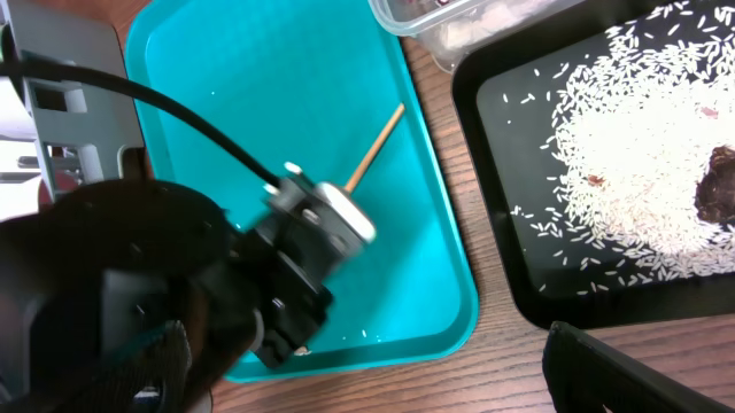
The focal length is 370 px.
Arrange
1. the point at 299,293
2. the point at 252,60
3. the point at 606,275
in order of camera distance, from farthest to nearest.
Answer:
1. the point at 252,60
2. the point at 606,275
3. the point at 299,293

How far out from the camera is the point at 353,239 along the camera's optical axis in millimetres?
212

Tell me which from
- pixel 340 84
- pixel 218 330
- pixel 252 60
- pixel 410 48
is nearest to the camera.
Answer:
pixel 218 330

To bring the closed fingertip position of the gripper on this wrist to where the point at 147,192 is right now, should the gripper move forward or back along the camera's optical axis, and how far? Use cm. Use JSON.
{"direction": "forward", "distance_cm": 5.0}

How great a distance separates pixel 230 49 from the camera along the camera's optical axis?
372 millimetres

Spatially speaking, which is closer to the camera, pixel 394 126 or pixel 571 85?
pixel 571 85

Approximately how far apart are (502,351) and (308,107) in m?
0.260

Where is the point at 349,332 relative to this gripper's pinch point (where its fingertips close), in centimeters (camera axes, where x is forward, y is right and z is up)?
(24.1, -1.3, -8.0)

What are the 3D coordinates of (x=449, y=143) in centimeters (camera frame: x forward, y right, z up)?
(28.9, 6.6, 4.7)

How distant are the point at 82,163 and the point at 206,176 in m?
0.126

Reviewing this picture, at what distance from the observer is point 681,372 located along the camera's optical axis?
0.236 metres

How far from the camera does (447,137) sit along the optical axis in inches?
11.40

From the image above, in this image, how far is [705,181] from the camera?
0.222 m

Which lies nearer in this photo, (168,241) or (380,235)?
(168,241)

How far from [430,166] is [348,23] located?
0.143 meters

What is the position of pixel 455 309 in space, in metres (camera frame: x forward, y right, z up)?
(0.294, 0.072, -0.082)

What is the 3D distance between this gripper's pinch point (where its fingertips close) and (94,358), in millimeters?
90

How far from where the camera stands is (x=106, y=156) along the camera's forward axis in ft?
1.304

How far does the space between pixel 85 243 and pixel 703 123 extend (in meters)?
0.315

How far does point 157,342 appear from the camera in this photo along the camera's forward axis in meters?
0.082

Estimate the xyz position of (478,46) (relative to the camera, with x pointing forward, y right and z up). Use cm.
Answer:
(23.7, 7.3, 10.1)

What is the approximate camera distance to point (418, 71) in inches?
11.66

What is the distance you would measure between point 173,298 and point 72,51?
1.386 ft

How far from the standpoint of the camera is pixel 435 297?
0.983 feet

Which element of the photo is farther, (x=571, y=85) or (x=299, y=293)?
(x=571, y=85)

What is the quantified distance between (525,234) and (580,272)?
0.043 metres

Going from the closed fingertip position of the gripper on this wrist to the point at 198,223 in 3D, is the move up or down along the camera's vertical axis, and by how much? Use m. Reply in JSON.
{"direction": "up", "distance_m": 0.028}
